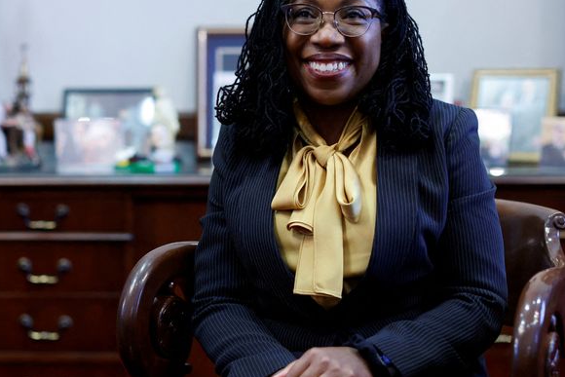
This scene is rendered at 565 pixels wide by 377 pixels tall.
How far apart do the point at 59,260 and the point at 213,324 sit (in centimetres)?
126

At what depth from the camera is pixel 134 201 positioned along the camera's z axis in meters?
2.66

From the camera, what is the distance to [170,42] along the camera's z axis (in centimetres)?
310

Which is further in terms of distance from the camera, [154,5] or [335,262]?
[154,5]

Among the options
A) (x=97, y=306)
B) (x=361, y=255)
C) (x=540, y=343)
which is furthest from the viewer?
(x=97, y=306)

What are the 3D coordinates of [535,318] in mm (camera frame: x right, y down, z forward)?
(388, 199, 1260)

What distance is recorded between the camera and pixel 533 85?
2.99 metres

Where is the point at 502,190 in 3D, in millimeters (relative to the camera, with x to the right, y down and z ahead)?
(696, 6, 2594)

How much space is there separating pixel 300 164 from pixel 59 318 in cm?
141

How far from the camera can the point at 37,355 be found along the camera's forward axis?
269cm

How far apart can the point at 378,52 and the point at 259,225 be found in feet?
1.35

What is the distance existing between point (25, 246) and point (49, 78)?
75 centimetres

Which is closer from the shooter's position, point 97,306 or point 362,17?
point 362,17

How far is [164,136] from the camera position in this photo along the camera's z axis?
113 inches

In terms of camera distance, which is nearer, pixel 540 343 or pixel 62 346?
pixel 540 343

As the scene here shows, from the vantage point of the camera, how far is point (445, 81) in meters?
2.97

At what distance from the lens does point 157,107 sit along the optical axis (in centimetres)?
292

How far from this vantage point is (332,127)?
1651mm

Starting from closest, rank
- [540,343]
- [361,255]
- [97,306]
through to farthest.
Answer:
[540,343], [361,255], [97,306]

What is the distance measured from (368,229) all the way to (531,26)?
1865mm

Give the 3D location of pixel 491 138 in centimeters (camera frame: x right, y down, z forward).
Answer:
(72, -17, 284)

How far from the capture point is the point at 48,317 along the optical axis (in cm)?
268

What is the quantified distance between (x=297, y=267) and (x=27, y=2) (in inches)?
81.0
